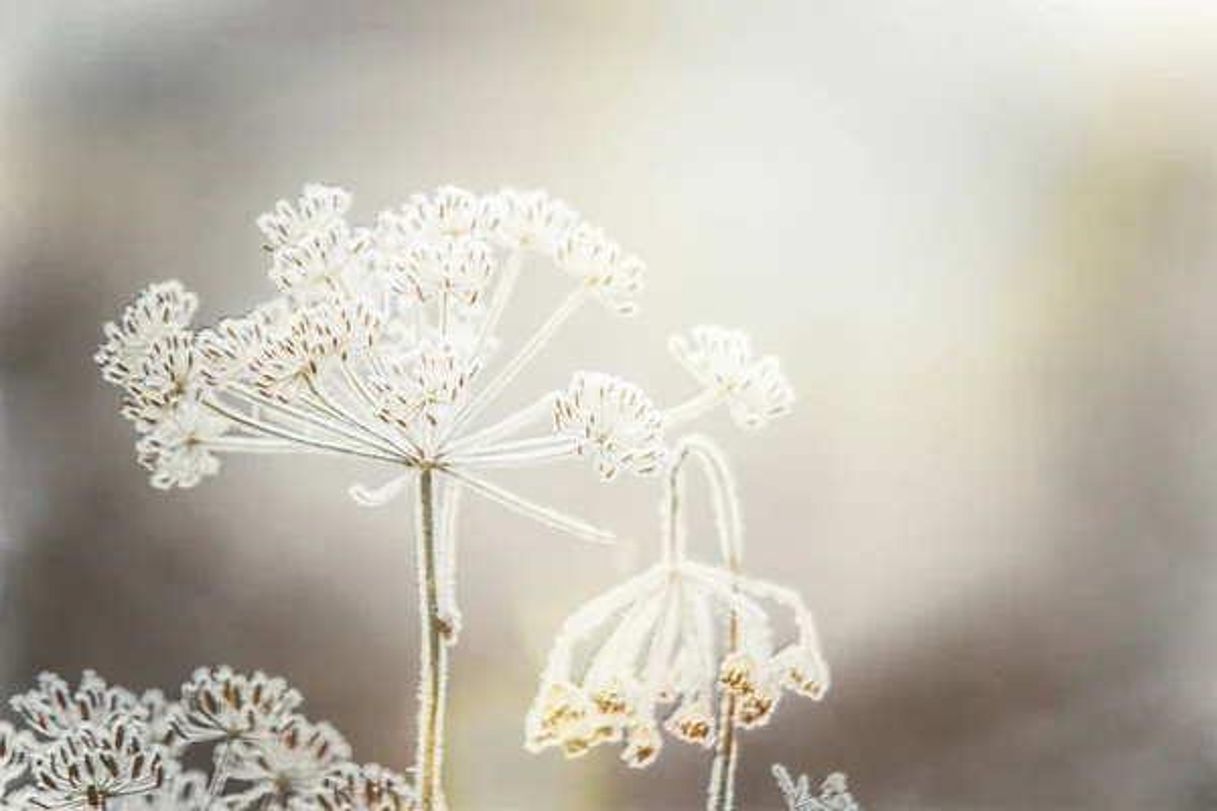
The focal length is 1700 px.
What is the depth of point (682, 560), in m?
0.20
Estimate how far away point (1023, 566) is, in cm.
20.5
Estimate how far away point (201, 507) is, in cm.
20.0
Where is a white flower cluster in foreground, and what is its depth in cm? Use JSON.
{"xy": [406, 349], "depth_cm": 19.6}
